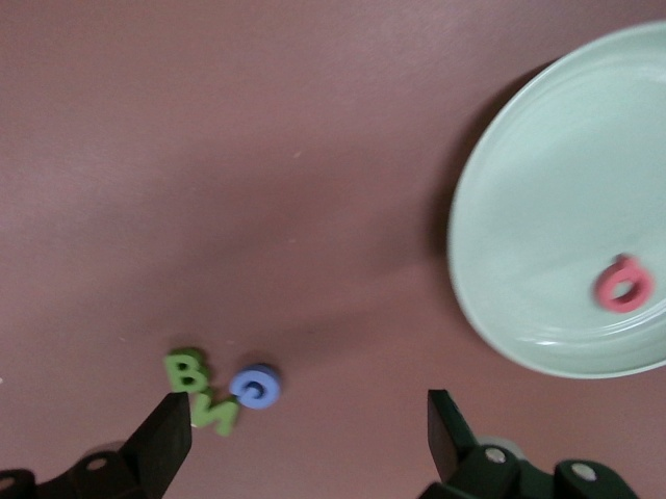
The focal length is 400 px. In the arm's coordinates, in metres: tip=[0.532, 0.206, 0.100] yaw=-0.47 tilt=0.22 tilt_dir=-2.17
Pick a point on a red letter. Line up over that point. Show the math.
Red letter: pixel (622, 286)
Going straight down, the gripper lands at: (321, 291)
Gap right in the image ~ 0.192 m
Gap up in the image ~ 0.004 m
Image right, in the arm's axes = (cos(yaw), sin(yaw)) = (cos(-0.47), sin(-0.47)) = (0.892, -0.453)
Image up, in the arm's axes = (-sin(yaw), cos(yaw)) = (0.453, 0.892)
Move = gap right * image right + gap up * image up = 0.192 * (0.892, -0.453) + 0.004 * (0.453, 0.892) = (0.173, -0.083) m
New position = tip + move = (0.532, 0.206) + (0.173, -0.083) = (0.705, 0.123) m
Distance to move = sqrt(0.173**2 + (-0.083)**2) = 0.192 m
Lined up before the move (within 0.02 m)? 0.192 >= 0.02, so no
